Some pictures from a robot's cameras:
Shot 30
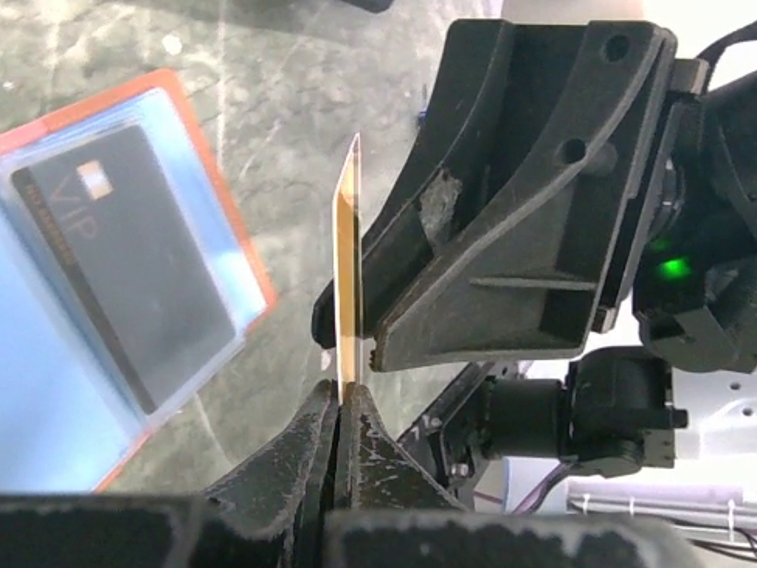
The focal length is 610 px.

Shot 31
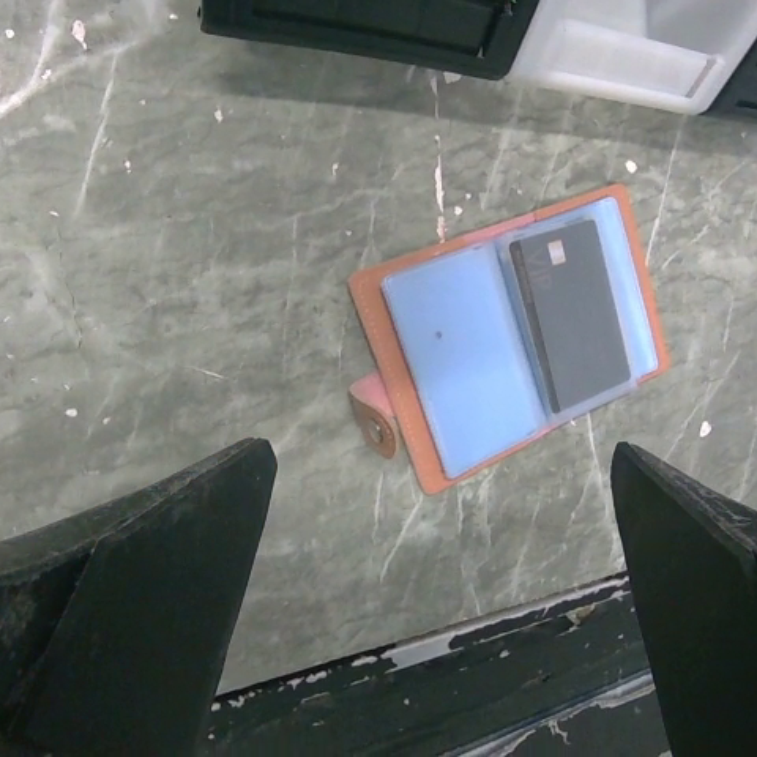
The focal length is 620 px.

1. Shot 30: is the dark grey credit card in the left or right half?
left
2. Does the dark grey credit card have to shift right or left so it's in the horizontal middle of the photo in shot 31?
left
